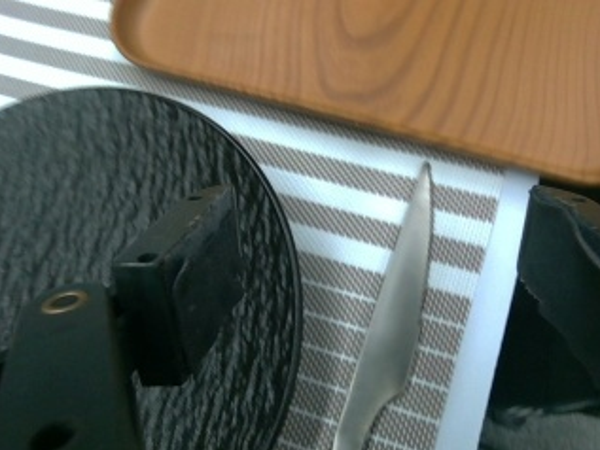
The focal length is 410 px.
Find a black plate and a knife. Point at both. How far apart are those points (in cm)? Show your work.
Black plate: pixel (65, 207), depth ≈ 18.8 cm
Knife: pixel (396, 312), depth ≈ 17.3 cm
Difference across the image ≈ 15.7 cm
Depth difference = 18.8 - 17.3 = 1.5 cm
Total distance = √(difference across the image² + depth difference²) = √(15.7² + 1.5²) = 15.8 cm
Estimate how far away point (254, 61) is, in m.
0.203
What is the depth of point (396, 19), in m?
0.201
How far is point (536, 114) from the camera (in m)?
0.185
